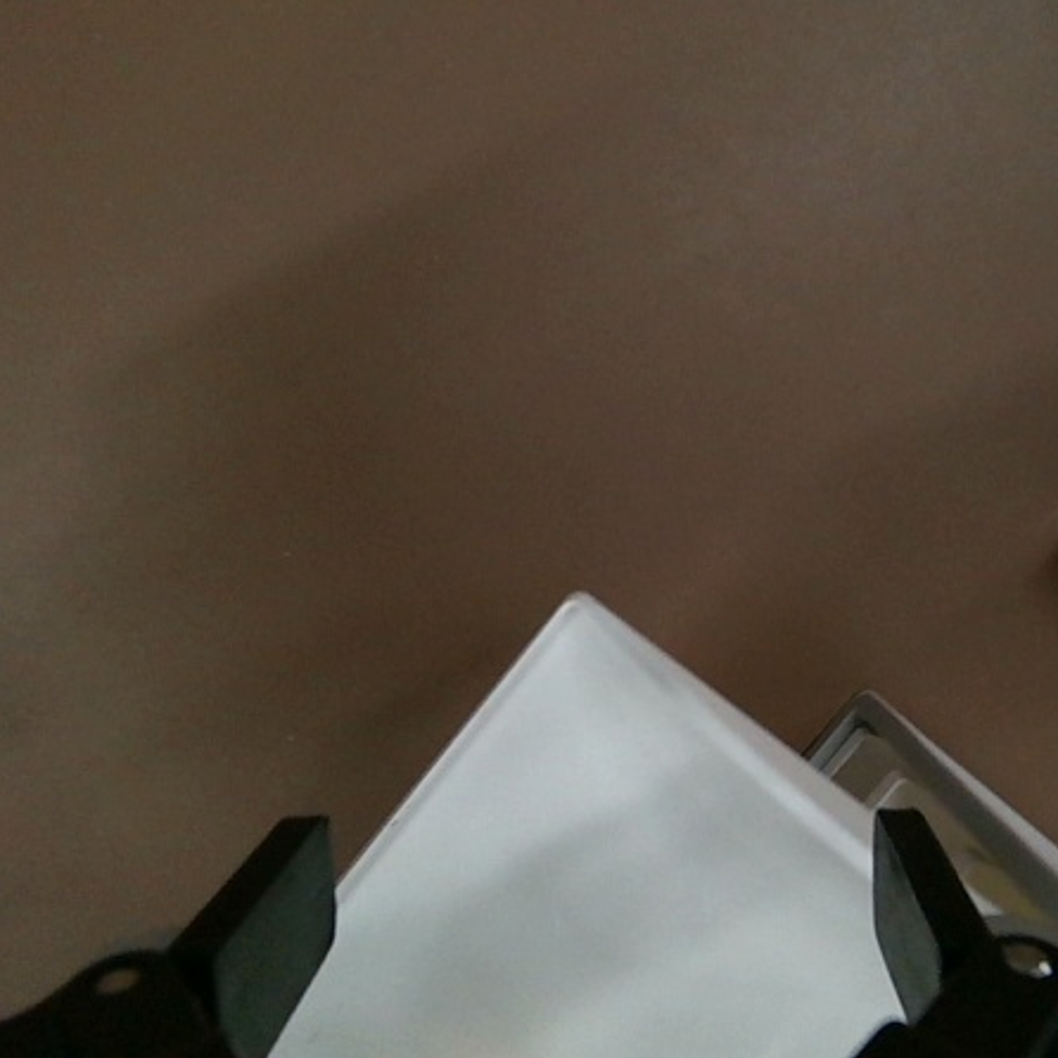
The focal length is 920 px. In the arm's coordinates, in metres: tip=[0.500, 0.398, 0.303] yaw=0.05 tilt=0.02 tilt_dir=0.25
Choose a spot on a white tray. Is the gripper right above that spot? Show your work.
White tray: at (615, 874)
Spot straight below the gripper: (617, 680)
Offset right in the image ≈ -0.002 m
Offset up in the image ≈ -0.056 m
Image right, in the arm's axes = (cos(yaw), sin(yaw)) = (cos(0.05), sin(0.05)) = (0.999, 0.050)
Image up, in the arm's axes = (-sin(yaw), cos(yaw)) = (-0.050, 0.999)
Move = offset right * image right + offset up * image up = -0.002 * (0.999, 0.050) + (-0.056) * (-0.050, 0.999) = (0.001, -0.056) m
Target = tip + move = (0.500, 0.398) + (0.001, -0.056) = (0.501, 0.342) m
Distance to move = sqrt(0.001^2 + (-0.056)^2) = 0.056 m
Lined up (within 0.02 m)? 0.056 >= 0.02, so no
